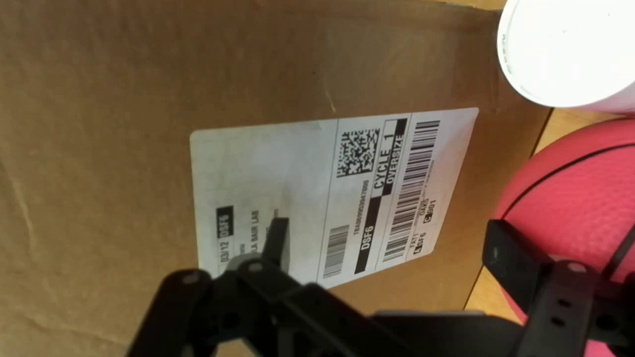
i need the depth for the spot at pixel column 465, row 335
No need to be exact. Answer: 0.09 m.
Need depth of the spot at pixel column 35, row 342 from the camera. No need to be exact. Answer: 0.14 m.
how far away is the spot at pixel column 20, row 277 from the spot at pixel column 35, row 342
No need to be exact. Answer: 0.03 m.
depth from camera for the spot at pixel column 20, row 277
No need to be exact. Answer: 0.12 m.
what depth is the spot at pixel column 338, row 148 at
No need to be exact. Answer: 0.16 m.
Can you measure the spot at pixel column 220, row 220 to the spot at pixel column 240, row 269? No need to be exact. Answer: 0.04 m.
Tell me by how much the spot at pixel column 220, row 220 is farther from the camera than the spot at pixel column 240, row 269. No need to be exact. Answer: 0.04 m.
